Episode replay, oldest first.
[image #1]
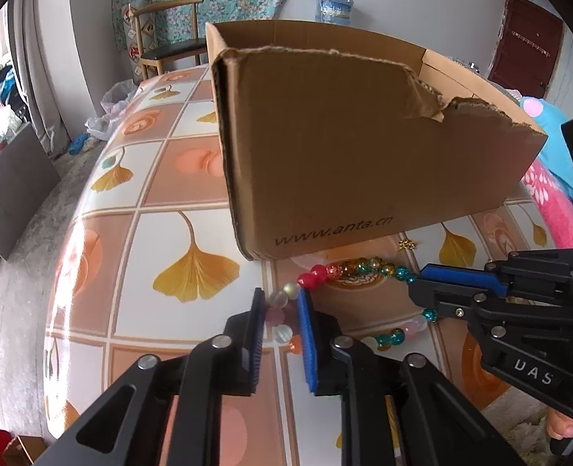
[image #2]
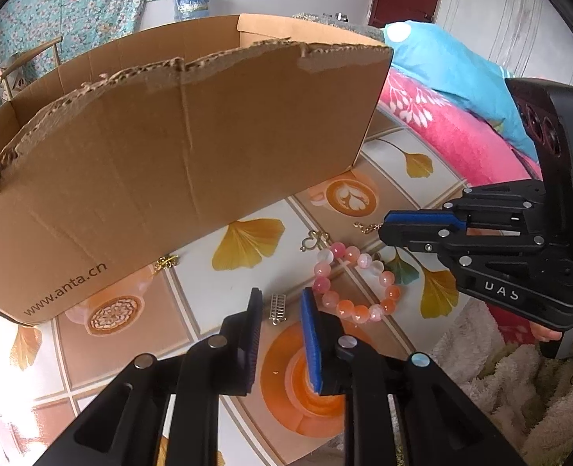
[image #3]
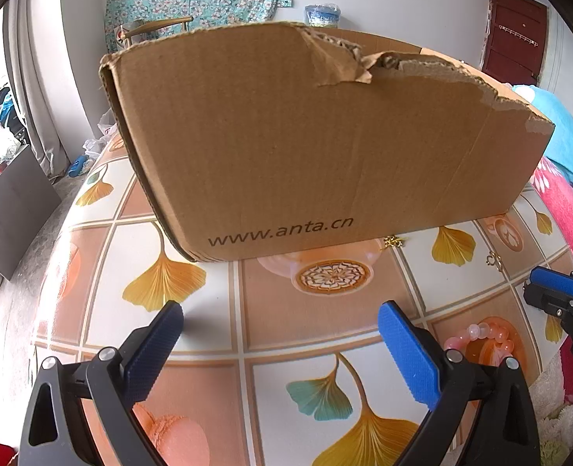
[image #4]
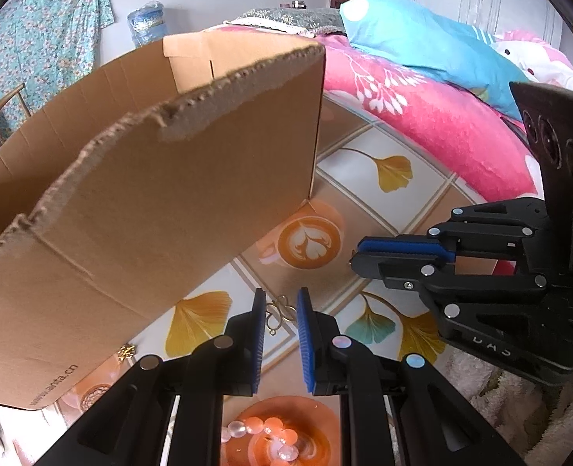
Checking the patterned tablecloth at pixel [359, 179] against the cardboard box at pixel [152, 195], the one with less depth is the cardboard box.
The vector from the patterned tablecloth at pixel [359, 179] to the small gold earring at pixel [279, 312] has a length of 0.124 m.
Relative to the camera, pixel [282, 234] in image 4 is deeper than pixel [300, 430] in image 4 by 0.068 m.
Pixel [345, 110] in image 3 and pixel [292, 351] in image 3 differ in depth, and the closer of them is pixel [345, 110] in image 3.
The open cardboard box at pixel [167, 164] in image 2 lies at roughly 0.090 m from the camera.
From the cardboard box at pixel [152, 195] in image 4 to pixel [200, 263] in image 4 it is 0.060 m.
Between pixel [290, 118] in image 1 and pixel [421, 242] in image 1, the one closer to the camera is pixel [290, 118] in image 1.
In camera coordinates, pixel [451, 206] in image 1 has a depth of 0.148 m.
